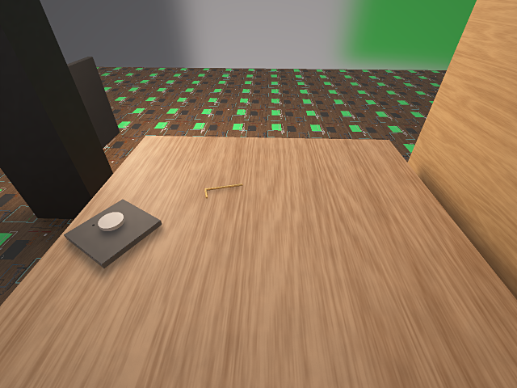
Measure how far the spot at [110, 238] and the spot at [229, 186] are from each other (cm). 23.4 centimeters
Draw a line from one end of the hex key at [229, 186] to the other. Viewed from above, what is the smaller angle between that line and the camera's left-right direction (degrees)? 13 deg
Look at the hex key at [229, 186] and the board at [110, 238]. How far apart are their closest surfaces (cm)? 9.7 centimeters
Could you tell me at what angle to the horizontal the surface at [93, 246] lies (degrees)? 0 deg
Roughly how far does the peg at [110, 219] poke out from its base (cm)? 0.7 centimeters
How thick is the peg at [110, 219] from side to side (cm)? 4.0 centimeters
